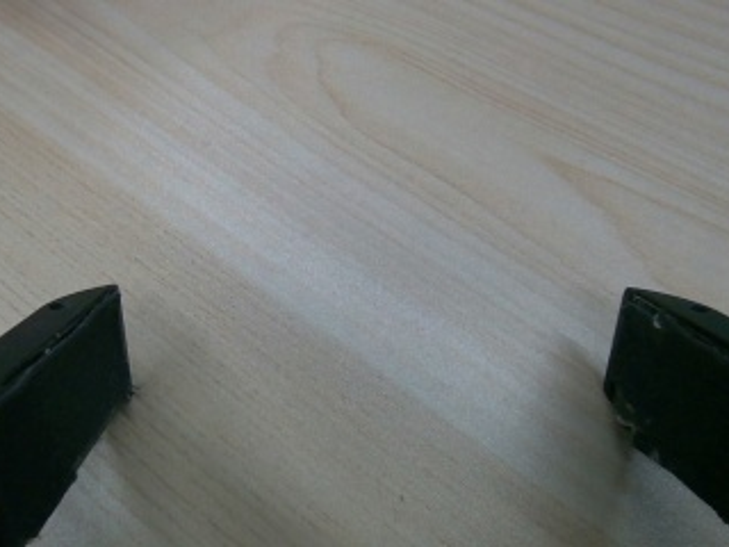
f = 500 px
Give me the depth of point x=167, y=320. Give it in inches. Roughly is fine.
Approximately 4 in.
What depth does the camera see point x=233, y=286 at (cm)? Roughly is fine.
Close to 11 cm.
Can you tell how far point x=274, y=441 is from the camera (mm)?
It's 96 mm away.
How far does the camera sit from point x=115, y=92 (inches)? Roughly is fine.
5 in or so.
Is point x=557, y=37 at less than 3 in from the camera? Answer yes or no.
no
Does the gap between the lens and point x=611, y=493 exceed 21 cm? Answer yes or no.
no
